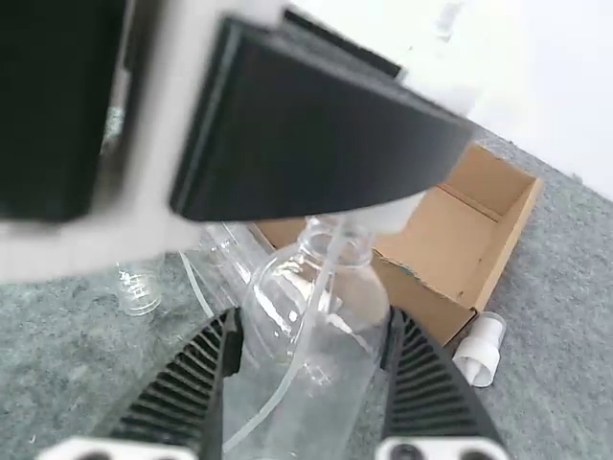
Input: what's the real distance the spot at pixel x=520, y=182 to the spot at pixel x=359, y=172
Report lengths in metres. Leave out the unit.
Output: 0.293
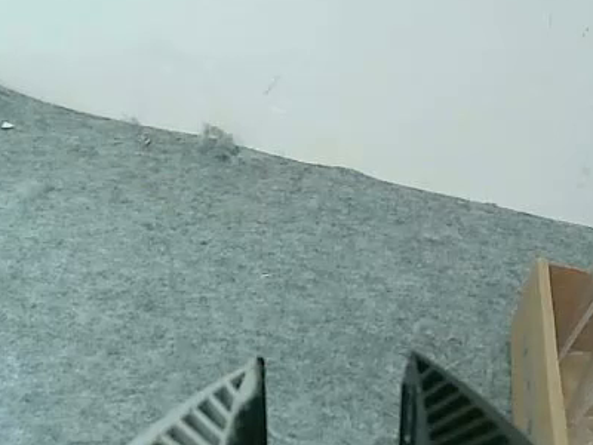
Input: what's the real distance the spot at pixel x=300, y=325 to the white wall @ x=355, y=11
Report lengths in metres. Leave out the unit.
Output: 0.263
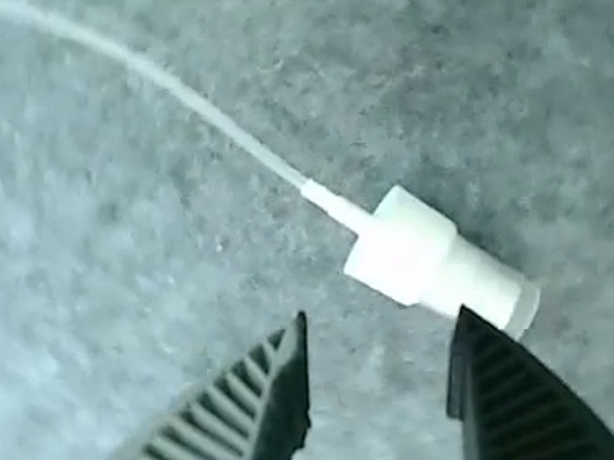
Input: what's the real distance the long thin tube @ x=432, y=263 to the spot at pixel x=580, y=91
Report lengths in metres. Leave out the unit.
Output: 0.050
